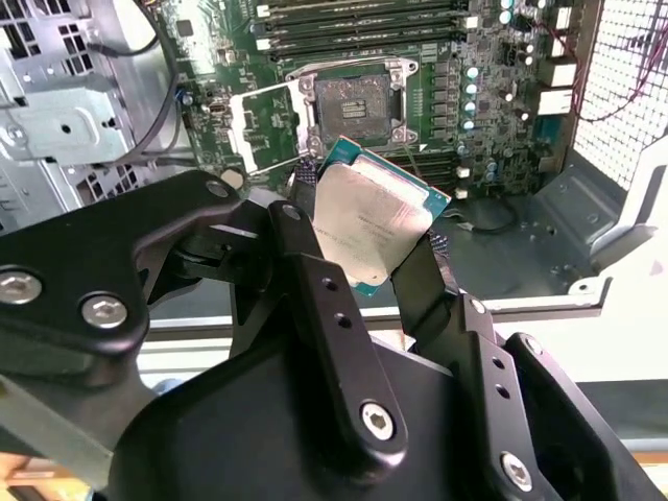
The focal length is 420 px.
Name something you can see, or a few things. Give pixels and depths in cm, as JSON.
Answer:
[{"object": "socket", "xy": [355, 103], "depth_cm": 33.2}]

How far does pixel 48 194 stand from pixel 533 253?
1.169 ft

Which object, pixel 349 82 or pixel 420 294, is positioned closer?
pixel 420 294

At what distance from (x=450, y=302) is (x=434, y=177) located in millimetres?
260

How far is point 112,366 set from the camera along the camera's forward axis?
0.060 meters

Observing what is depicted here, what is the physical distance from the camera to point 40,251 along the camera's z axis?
0.216ft

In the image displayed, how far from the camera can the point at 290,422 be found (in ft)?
0.210

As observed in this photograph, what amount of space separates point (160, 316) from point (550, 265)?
26.6 centimetres

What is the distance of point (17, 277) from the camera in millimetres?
60

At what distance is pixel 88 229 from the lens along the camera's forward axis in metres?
0.075

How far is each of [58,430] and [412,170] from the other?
338 mm

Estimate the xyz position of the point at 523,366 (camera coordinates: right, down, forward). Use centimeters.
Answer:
(4.9, 3.1, 10.6)

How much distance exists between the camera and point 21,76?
257mm

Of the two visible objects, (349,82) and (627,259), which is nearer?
(627,259)

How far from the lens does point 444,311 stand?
0.400 ft

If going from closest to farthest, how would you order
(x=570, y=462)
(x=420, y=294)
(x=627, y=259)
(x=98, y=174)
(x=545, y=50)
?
(x=570, y=462) < (x=420, y=294) < (x=627, y=259) < (x=545, y=50) < (x=98, y=174)

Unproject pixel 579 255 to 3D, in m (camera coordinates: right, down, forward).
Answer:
(0.157, 0.004, 0.260)

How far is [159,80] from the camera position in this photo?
34.3 cm
